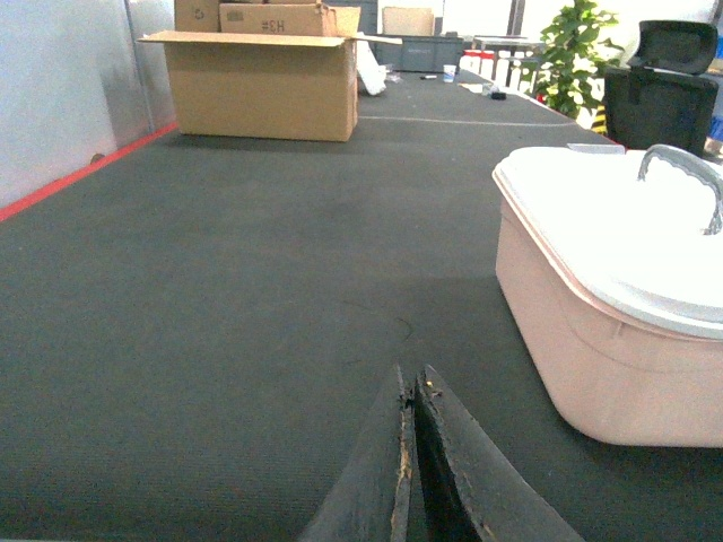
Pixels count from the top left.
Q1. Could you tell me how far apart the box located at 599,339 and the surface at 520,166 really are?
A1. Best guess: 220mm.

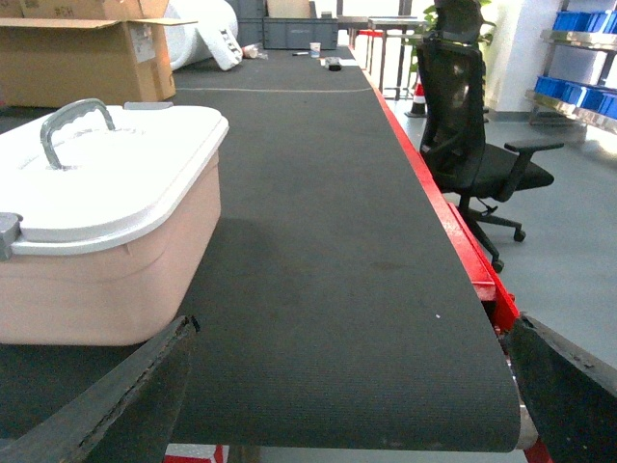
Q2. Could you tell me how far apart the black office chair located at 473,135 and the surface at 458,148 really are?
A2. Best guess: 81mm.

